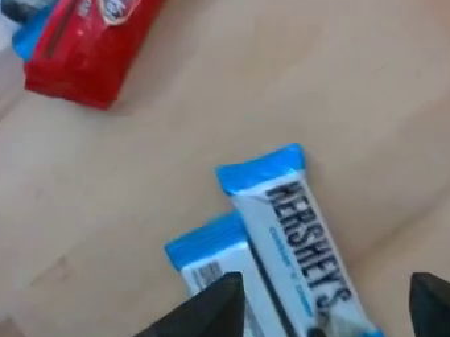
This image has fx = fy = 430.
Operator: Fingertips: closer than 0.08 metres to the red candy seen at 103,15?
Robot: no
